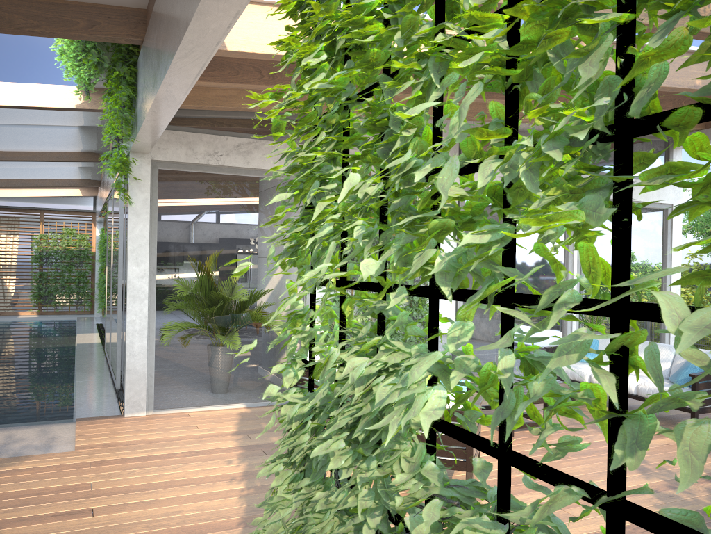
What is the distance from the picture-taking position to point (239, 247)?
269 inches

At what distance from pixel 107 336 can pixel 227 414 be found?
4601mm

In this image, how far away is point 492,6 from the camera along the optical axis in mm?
1030

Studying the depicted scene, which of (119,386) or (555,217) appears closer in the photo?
(555,217)

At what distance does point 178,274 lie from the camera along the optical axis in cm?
656

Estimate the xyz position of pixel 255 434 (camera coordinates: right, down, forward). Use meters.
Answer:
(-0.94, 1.56, 5.77)

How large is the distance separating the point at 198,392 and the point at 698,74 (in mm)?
6320

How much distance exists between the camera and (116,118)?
235 inches

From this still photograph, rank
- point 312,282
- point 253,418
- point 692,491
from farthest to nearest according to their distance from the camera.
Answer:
point 253,418 > point 692,491 > point 312,282

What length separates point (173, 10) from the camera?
342 cm

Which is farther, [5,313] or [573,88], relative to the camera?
[5,313]

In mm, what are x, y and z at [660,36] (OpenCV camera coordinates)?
(297, -224, 599)

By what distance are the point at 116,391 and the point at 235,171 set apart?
318cm

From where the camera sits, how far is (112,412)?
660 centimetres

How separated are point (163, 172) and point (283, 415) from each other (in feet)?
17.7

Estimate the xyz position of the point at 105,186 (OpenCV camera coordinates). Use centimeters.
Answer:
(-475, -153, 1172)

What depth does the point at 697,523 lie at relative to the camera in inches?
25.4

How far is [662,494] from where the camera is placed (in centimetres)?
441

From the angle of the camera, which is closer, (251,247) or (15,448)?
(15,448)

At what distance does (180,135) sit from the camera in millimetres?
6500

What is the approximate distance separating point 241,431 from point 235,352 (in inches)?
46.5

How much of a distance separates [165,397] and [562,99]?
17.7 feet

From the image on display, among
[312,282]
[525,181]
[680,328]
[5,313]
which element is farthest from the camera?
[5,313]
